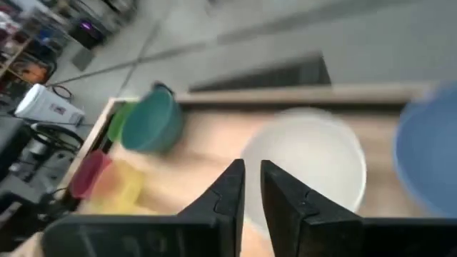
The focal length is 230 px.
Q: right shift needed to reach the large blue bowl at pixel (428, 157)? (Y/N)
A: Y.
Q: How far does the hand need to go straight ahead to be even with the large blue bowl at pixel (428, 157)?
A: It's 13.1 cm.
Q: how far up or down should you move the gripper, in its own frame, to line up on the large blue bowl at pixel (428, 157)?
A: Move 6.1 cm down.
